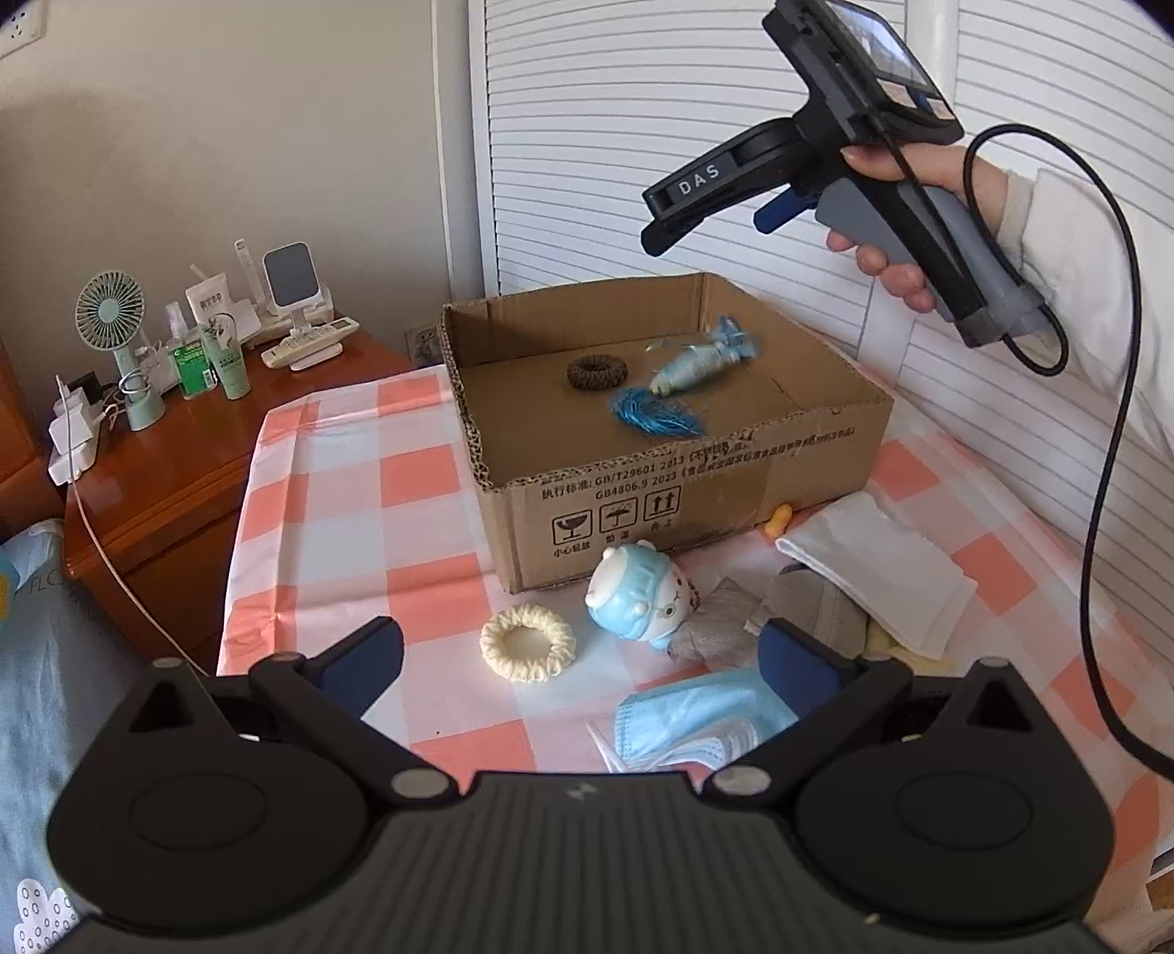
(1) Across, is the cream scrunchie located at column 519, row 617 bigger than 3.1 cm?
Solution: yes
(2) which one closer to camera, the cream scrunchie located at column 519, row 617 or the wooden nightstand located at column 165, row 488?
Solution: cream scrunchie
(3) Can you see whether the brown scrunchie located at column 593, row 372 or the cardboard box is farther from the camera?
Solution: brown scrunchie
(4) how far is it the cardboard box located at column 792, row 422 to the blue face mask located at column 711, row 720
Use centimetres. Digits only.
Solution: 16.6
